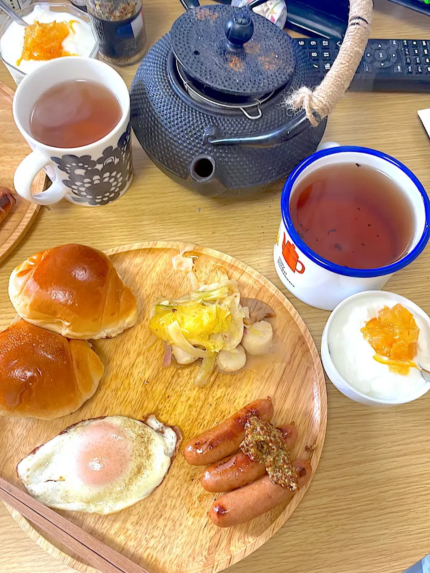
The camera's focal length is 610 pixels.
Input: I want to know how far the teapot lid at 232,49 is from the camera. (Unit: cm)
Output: The teapot lid at 232,49 sits about 45.4 centimetres away.
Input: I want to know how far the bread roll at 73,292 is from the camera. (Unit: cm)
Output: The bread roll at 73,292 sits about 45.8 centimetres away.
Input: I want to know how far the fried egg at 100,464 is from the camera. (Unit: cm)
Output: The fried egg at 100,464 sits about 46.1 centimetres away.
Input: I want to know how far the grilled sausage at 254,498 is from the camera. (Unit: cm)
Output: The grilled sausage at 254,498 sits about 43.0 centimetres away.
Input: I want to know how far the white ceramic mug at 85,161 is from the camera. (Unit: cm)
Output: The white ceramic mug at 85,161 sits about 46.7 centimetres away.
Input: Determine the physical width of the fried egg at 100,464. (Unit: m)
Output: Approximately 0.073 metres.
